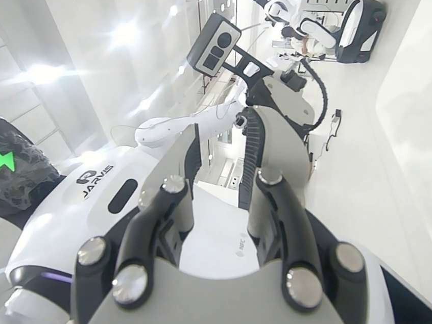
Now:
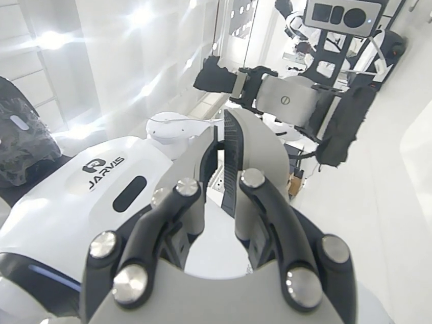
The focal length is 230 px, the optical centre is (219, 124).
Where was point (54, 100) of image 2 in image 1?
[58, 131]
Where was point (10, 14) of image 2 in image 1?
[0, 56]
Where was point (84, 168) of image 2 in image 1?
[78, 180]
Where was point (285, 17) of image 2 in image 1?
[263, 5]
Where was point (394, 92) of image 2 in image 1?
[383, 57]
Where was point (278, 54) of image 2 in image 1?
[267, 44]
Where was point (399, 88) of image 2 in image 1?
[386, 53]
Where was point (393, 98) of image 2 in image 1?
[382, 64]
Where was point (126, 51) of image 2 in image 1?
[117, 69]
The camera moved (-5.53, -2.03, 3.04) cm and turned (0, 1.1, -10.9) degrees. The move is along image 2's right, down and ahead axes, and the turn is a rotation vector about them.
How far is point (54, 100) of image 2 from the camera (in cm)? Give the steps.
Same point in image 1: (58, 131)
Lens distortion: small
Corrected for the turn = (58, 131) rotated by (0, -1.1, 10.9) degrees = (53, 100)
Disparity in x = 53 - 54 = -1 px, too small to triangulate
Depth by eye ≈ 400.6 cm
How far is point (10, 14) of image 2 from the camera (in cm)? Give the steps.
Same point in image 1: (0, 56)
Lens distortion: small
Corrected for the turn = (0, 56) rotated by (0, -1.1, 10.9) degrees = (9, 13)
Disparity in x = 9 - 10 = -1 px, too small to triangulate
Depth by eye ≈ 311.7 cm
